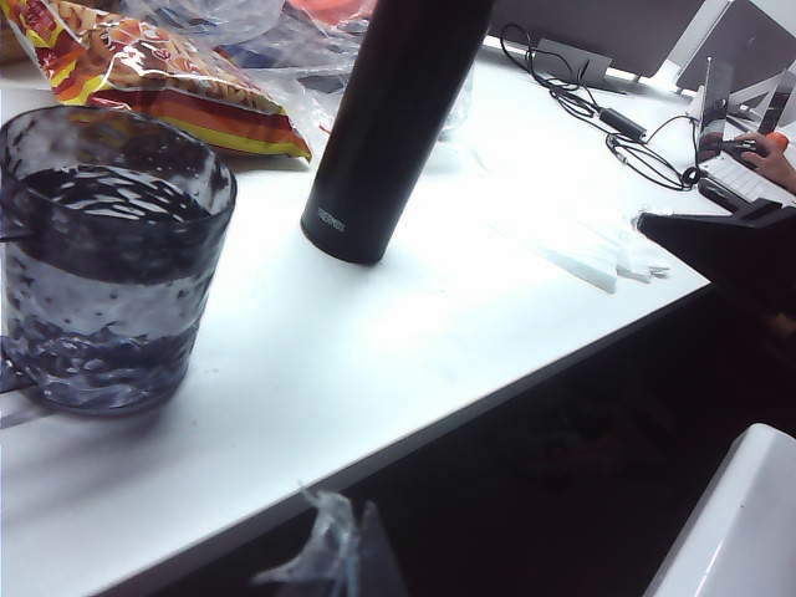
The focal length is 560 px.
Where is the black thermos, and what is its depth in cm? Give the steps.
Position in the image: (398, 112)
Edges: (343, 97), (435, 138)
Size in pixels = sqrt((435 - 343)**2 + (138 - 97)**2) = 101 px
Physical size ~ 6.0 cm
Depth = focal length * physical size / size in pixels = 560 * 6.0 / 101 = 33.3 cm
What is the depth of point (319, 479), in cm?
24.6
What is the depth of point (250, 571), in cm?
22.4
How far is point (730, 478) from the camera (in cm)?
38.1
